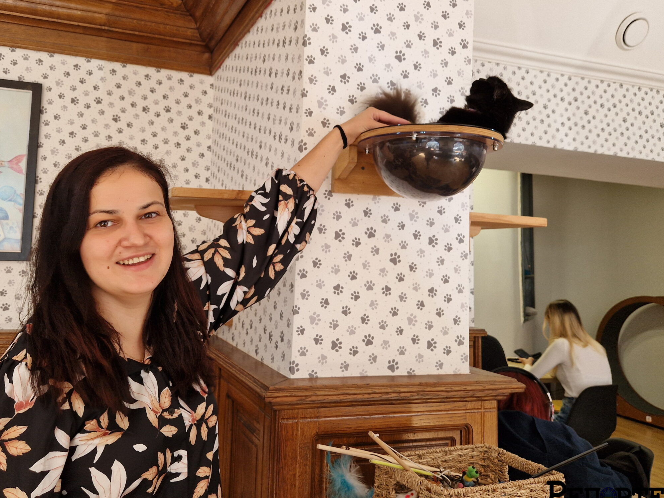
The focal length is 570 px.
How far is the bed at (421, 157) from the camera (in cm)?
127.2
